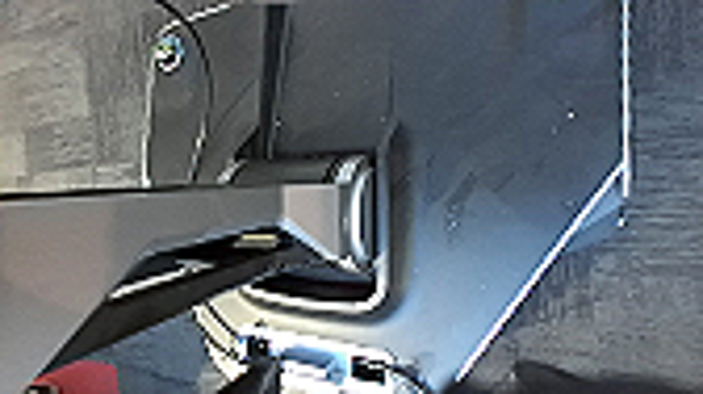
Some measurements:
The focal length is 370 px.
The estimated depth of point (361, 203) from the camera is 39.3 cm.
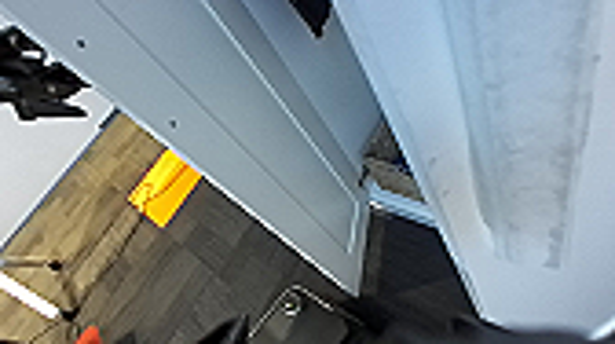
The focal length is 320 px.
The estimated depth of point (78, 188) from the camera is 286.3 cm.
